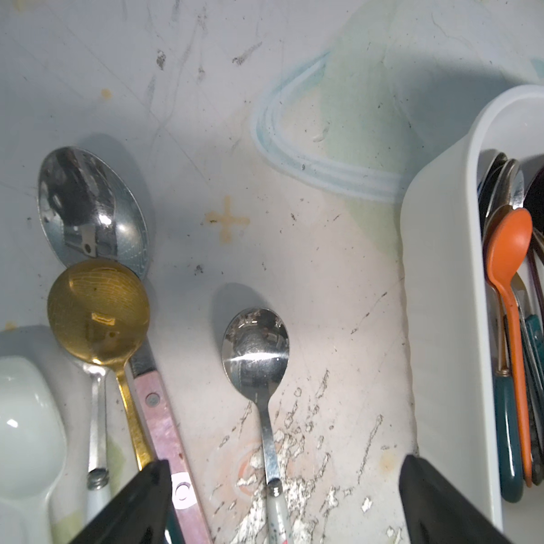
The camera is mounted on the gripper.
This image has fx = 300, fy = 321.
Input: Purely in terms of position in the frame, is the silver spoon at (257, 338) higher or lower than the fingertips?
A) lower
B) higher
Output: B)
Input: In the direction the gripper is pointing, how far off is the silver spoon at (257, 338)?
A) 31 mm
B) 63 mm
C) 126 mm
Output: B)
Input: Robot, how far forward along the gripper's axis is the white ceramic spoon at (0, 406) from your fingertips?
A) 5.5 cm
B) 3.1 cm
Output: B)
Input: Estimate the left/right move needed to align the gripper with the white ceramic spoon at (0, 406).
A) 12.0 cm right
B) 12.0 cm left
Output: B)
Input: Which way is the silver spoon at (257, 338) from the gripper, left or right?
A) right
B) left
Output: B)
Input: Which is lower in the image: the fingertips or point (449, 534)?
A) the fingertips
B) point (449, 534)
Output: B)
